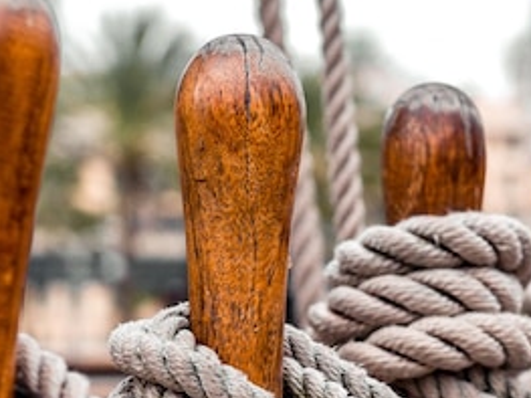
In the actual world, pixel (410, 120) is how far from the rope knot near (433, 297)? The rope knot near (433, 297) lies at a distance from pixel (410, 120) of about 3 inches.
What is the distance between the camera and the rope knot near (433, 297)? The distance from the camera to the rope knot near (433, 297) is 36 inches.
depth from camera for pixel (392, 330) Along the camera's viewing axis, pixel (392, 330) is 36 inches out.
